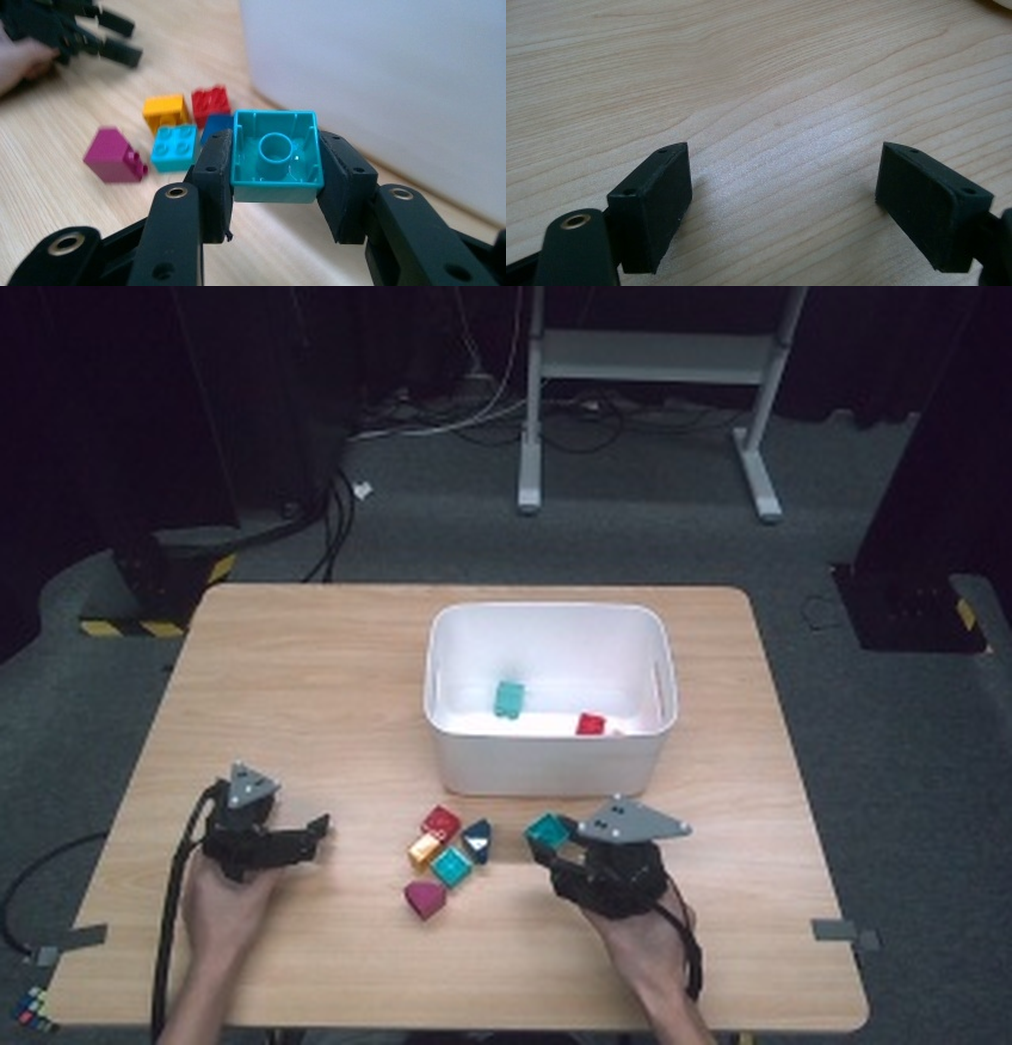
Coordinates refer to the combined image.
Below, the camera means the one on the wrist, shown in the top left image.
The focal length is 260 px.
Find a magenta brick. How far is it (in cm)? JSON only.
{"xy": [113, 156], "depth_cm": 17.7}
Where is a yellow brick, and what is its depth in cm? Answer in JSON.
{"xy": [165, 111], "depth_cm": 20.3}
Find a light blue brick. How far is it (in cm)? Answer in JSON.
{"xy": [175, 147], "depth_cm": 19.4}
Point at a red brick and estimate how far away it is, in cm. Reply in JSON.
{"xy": [211, 103], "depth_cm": 22.2}
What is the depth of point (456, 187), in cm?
15.2
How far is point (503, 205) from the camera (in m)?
0.139
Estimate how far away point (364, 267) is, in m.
0.149
